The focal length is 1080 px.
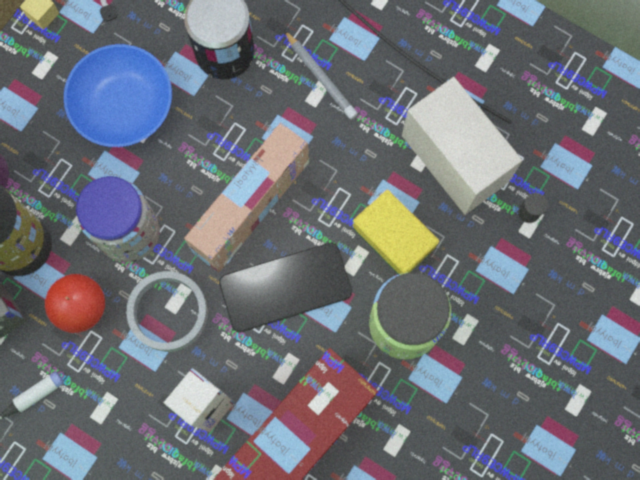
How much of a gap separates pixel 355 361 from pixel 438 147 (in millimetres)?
266

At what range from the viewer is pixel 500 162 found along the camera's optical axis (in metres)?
1.201

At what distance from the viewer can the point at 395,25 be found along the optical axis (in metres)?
1.340

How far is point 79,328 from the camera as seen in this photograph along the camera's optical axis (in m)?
1.220

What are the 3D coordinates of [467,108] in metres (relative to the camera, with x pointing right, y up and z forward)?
(0.167, 0.148, 1.215)

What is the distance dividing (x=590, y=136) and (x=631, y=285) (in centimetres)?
18.8

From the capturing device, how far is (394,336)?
1.130m

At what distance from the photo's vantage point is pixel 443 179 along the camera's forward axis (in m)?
1.271

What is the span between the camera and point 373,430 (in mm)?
1236

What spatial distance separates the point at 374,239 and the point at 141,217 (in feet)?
0.881

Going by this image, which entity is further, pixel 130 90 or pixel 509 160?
pixel 130 90

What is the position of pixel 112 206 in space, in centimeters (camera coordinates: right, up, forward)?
(-22.4, 3.6, 116.3)

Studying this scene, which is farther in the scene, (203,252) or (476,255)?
(476,255)

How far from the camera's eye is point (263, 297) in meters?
1.261

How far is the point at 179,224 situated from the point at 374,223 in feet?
0.770

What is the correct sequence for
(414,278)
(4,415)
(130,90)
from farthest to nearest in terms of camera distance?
(130,90) → (4,415) → (414,278)

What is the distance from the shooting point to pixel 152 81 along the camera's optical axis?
1315 mm

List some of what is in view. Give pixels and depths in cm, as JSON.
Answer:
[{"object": "phone", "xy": [285, 287], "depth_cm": 126.3}, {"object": "can", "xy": [220, 37], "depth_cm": 122.1}]
